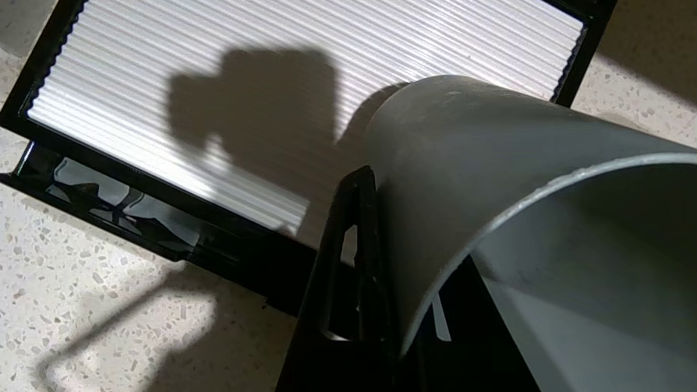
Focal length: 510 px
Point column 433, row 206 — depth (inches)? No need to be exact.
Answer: 4
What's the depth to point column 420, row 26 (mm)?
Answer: 220
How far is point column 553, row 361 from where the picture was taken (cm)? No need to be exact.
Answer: 15
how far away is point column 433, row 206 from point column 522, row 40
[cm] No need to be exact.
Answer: 15
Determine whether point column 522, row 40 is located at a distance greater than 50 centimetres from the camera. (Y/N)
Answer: N
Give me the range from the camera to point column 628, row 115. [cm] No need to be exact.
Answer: 30
